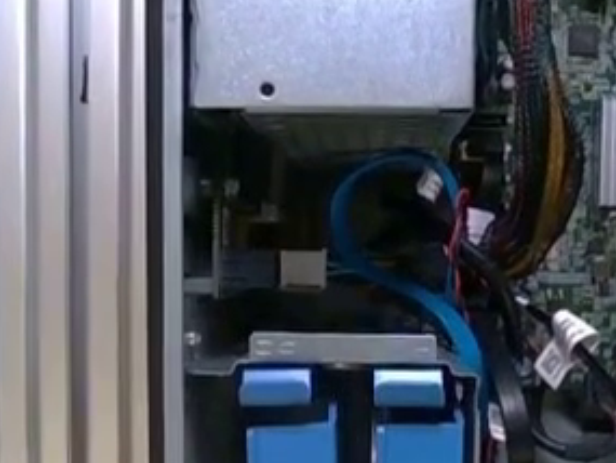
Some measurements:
> I want to know how far the spot at pixel (16, 403) is from the camera.
14.2 inches
> Find the distance between the spot at pixel (1, 278) and the camera.
14.3 inches
> does the spot at pixel (558, 117) sit further than 4 inches away from the lens
Write 1 for yes and 0 for no.
1
> Of the spot at pixel (362, 342) and the spot at pixel (515, 202), which one is farther from the camera?
the spot at pixel (515, 202)
> From where this photo was taken, how far away is the spot at pixel (98, 87)?
14.4 inches
> i need the depth for the spot at pixel (102, 329)
14.2 inches
